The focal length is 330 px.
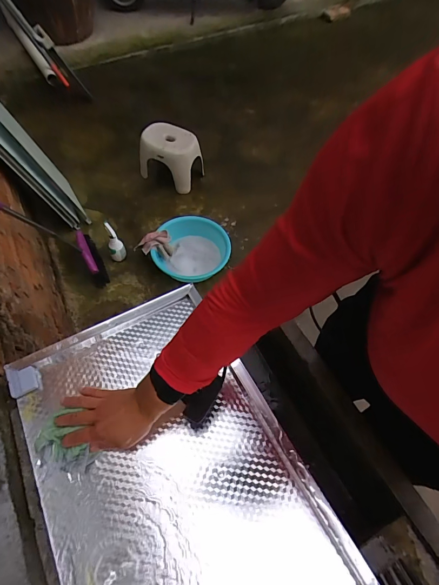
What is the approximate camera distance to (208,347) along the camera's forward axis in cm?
41.1

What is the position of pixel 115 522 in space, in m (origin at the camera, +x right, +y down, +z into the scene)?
(-0.148, 0.328, 0.472)

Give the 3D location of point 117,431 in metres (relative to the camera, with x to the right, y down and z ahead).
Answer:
(-0.148, 0.202, 0.480)

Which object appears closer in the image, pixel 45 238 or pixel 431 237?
pixel 431 237

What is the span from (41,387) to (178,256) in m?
1.169

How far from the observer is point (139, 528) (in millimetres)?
470

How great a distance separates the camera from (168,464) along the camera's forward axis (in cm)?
76.7

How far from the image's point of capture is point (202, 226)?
1.683 meters

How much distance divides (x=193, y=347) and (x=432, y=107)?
1.082 feet

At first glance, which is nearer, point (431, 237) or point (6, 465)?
point (431, 237)

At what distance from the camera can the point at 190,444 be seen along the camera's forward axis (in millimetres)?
796

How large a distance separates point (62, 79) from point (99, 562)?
222.7cm

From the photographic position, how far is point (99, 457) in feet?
1.670

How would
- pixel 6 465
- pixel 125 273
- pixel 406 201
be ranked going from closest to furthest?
pixel 406 201 → pixel 6 465 → pixel 125 273

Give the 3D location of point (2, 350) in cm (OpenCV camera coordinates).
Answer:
(-43.8, 11.6, 66.7)

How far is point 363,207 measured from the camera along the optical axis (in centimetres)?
20.3

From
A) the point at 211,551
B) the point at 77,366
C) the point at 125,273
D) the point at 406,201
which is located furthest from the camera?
the point at 125,273

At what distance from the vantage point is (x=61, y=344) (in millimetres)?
584

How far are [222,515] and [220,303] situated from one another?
22.80 inches

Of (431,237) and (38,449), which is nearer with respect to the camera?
(431,237)

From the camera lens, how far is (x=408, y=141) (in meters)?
0.175

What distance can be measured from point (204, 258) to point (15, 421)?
1.269 m

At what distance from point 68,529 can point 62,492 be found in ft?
0.160
